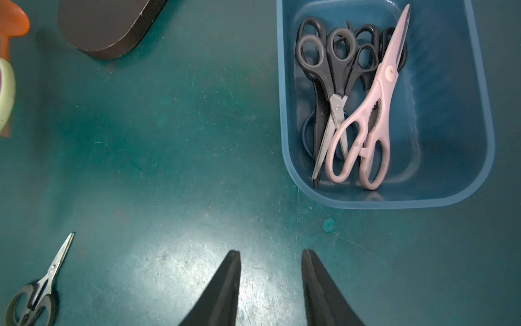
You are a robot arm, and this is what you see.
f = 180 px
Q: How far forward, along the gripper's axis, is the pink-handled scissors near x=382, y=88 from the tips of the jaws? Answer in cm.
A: 14.6 cm.
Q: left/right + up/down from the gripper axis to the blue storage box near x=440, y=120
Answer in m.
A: 0.173 m to the right; 0.041 m up.
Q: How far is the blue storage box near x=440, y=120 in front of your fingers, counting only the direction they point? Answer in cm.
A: 11.9 cm.
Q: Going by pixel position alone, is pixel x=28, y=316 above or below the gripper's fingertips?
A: Below.
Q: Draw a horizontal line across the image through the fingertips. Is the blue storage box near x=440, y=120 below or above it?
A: Above.
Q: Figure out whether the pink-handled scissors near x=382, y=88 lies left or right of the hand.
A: Right.
